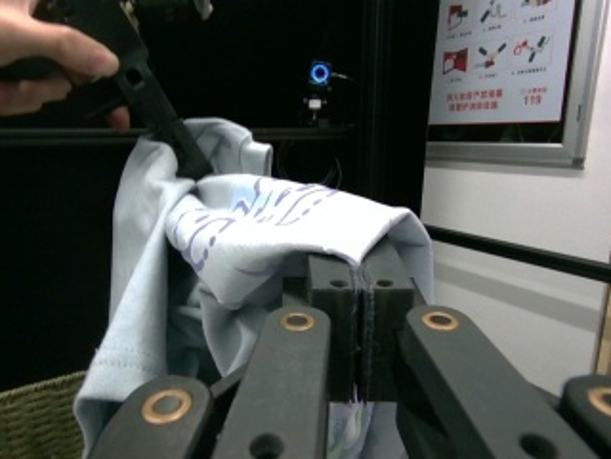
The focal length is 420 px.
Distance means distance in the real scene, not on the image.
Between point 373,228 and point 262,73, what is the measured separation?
138.8cm

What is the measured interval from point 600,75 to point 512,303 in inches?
30.81

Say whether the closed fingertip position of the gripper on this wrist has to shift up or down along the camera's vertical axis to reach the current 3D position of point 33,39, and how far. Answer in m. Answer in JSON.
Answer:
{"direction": "up", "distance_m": 0.110}

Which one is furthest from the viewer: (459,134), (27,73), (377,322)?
(459,134)

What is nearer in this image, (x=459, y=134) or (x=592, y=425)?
(x=592, y=425)

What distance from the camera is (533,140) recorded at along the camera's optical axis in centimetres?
138.1

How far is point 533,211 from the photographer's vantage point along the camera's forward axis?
138.8cm

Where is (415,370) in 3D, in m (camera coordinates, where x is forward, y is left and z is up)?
(0.068, -0.018, -0.023)

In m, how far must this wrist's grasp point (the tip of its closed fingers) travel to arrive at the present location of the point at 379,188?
1.49

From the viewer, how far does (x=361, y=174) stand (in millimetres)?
1563

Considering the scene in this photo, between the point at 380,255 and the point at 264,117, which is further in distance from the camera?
the point at 264,117

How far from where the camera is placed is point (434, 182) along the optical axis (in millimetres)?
1683

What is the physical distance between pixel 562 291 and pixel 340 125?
950 mm

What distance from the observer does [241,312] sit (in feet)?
0.47

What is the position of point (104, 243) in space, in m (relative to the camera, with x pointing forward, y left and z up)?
(1.151, 0.561, -0.040)

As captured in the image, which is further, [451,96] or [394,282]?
[451,96]

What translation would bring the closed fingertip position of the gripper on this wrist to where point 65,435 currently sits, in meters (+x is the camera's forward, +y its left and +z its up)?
(0.373, 0.292, -0.234)

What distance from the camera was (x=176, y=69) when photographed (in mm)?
1226

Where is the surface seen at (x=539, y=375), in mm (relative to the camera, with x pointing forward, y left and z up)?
(1451, -827, -517)

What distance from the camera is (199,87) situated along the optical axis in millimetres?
1274

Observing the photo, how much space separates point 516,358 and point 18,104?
5.471 ft

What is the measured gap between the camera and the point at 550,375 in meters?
1.42

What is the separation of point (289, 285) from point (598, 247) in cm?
146.2

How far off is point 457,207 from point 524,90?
46.4 cm

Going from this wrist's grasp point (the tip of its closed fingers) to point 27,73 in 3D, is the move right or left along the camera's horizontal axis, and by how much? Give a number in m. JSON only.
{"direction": "left", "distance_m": 0.169}

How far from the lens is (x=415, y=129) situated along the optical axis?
1507mm

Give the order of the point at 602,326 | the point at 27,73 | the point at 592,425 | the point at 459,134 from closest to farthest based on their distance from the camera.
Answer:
the point at 592,425
the point at 27,73
the point at 602,326
the point at 459,134
